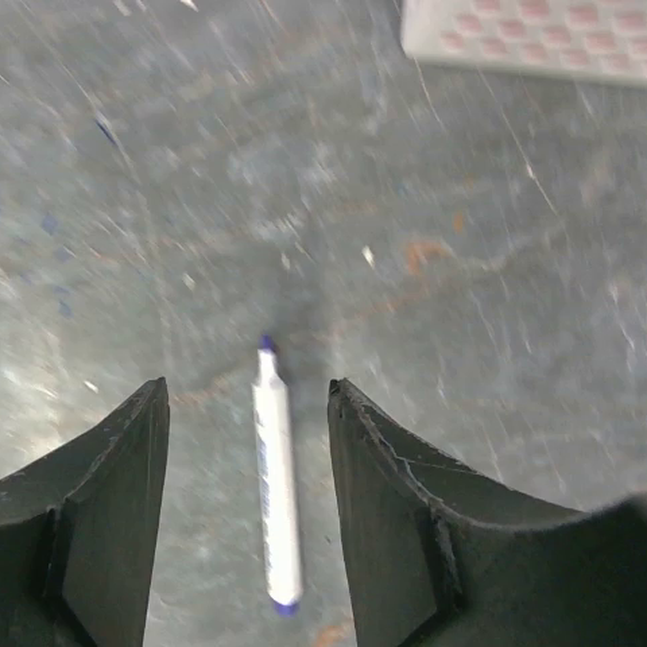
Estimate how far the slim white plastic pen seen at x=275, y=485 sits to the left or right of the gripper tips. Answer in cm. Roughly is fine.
1cm right.
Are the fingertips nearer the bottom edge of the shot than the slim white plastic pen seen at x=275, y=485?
No.
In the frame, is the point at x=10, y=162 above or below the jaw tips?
Above.
